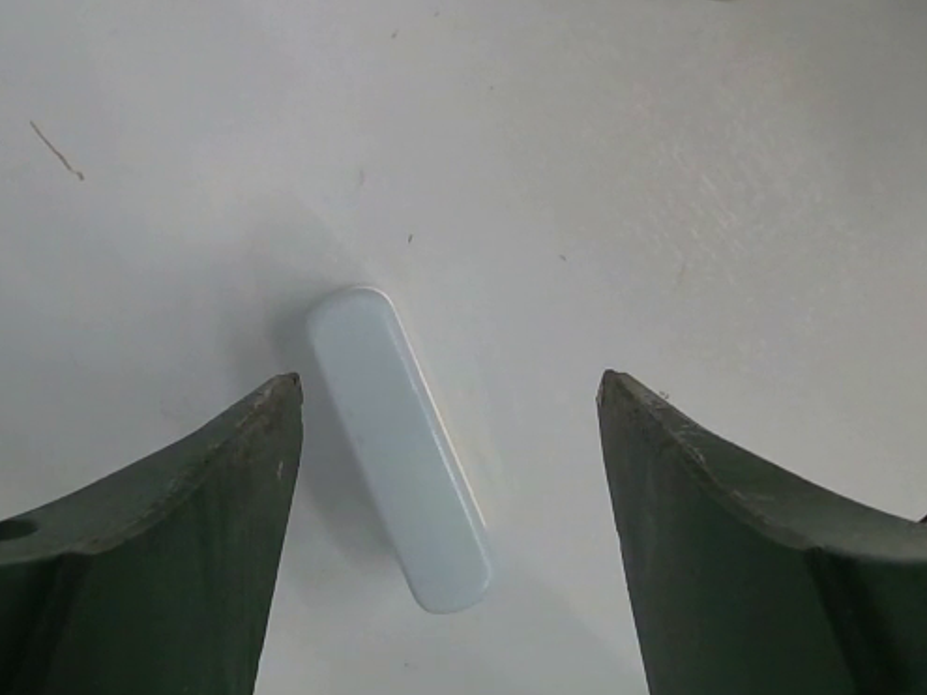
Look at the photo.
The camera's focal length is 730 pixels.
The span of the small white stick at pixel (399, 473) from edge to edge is 0.031m.
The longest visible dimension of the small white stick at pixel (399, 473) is 0.108m.
